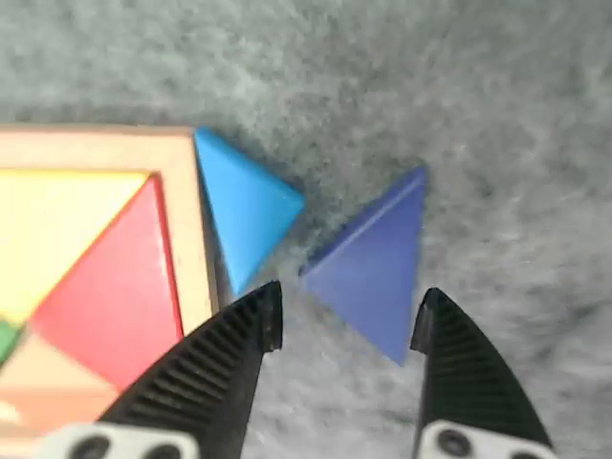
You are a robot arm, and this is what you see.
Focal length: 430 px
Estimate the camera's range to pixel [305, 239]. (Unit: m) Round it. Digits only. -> 0.13
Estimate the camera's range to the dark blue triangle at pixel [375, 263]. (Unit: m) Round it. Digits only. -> 0.13
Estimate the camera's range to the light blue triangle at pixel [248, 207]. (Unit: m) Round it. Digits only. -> 0.12
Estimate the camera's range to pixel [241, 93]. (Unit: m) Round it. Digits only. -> 0.12
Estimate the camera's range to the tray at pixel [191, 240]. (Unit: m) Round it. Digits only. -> 0.13
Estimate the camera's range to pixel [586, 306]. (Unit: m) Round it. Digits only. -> 0.14
